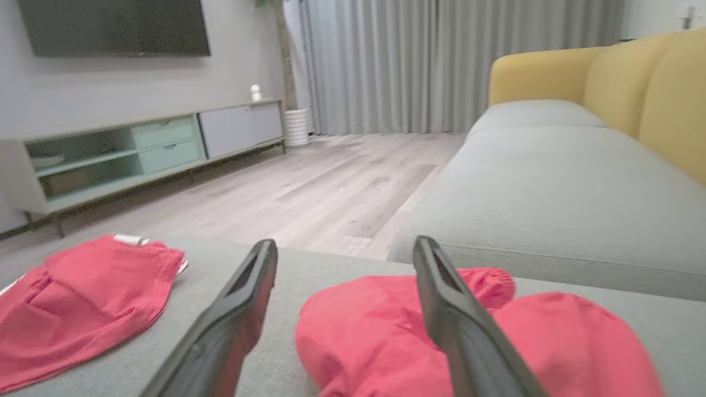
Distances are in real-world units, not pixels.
the spot at pixel 148,224–the spot at pixel 593,78 distance: 2.62 metres.
straight-line distance the spot at pixel 689,34 to the spot at pixel 428,82: 2.59 metres.
the spot at pixel 230,235 depth (from camera): 1.50 metres.
dist the spot at pixel 270,163 to the spot at pixel 441,101: 1.86 metres.
